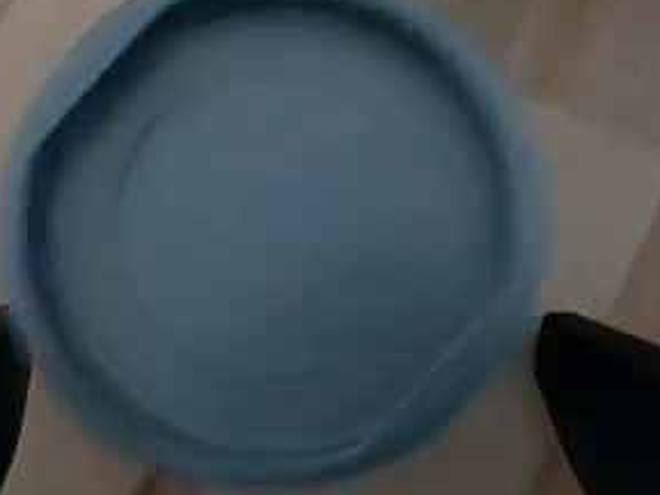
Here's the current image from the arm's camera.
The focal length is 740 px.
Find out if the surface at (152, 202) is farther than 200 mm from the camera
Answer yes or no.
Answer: No.
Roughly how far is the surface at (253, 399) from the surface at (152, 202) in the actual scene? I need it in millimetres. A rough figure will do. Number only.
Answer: 28
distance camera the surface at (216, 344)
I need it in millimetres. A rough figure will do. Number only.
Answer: 92
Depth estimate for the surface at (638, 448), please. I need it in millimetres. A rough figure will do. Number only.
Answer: 92
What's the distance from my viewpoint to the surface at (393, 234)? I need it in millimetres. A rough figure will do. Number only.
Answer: 93
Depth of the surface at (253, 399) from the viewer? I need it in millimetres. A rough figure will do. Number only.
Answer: 92
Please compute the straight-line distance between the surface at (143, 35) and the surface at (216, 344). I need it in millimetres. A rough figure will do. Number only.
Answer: 40
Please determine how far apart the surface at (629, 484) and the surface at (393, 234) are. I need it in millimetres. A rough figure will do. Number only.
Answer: 41
